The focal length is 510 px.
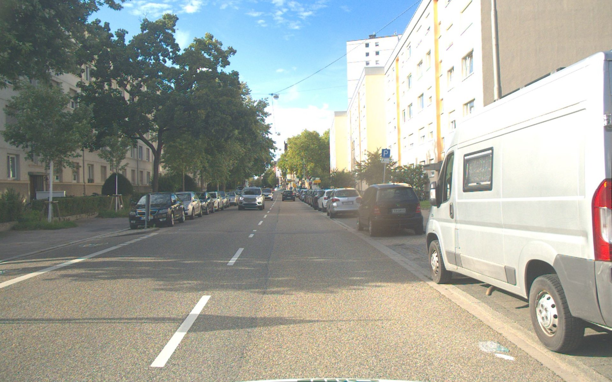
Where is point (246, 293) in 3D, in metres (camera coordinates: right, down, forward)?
(-0.96, 1.49, 7.65)

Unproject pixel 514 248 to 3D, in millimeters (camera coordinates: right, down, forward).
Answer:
(2153, 615, 5445)

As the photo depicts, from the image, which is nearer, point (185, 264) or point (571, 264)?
point (571, 264)

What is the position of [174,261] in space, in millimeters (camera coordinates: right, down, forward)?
(-2906, 1484, 10927)

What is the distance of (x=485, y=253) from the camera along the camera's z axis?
6320 mm

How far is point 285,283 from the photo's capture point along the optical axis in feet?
27.2

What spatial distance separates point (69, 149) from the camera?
23538 mm

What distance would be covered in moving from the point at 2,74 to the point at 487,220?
426 inches

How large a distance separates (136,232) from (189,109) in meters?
19.3

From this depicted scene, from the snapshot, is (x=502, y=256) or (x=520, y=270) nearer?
(x=520, y=270)

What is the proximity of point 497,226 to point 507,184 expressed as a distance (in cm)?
47

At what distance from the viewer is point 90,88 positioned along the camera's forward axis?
1602 inches

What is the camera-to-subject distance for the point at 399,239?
15.0 m

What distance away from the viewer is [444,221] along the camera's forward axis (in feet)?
25.7

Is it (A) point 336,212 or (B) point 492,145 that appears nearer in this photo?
(B) point 492,145

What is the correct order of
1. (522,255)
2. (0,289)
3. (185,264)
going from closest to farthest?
1. (522,255)
2. (0,289)
3. (185,264)

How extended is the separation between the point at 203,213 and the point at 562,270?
27.1 m

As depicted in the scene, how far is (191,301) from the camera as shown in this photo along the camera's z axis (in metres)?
7.03

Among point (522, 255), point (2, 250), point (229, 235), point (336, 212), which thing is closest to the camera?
point (522, 255)

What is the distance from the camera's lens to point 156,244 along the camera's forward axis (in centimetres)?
1413

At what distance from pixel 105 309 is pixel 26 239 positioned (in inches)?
510

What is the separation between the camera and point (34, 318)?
19.8 ft

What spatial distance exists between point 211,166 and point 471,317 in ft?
195
